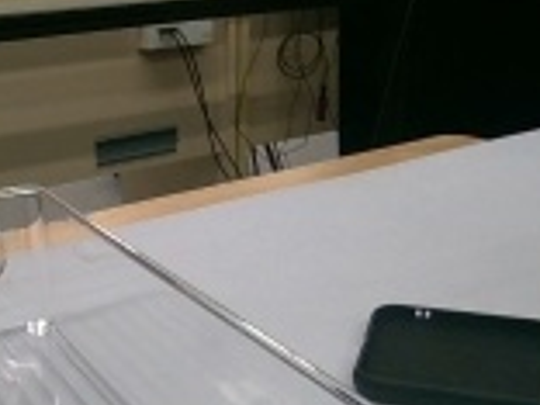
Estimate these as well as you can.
**Question:** please estimate depth for the case @ (x=455, y=358)
(in mm) A rough figure will do.
**Answer:** 351

**Question:** between point (x=534, y=105) and point (x=133, y=233) which is further from camera
**Answer:** point (x=534, y=105)

**Question:** How far is point (x=427, y=375) from me, looking through this camera (mm)? A rough figure will do.
**Answer:** 336

**Question:** What is the distance between the camera and point (x=538, y=403) (mm)? A rough figure will do.
**Answer:** 307

**Question:** Distance between point (x=382, y=178) and the case @ (x=455, y=358) please
(in mm) A rough figure will do.
**Answer:** 288

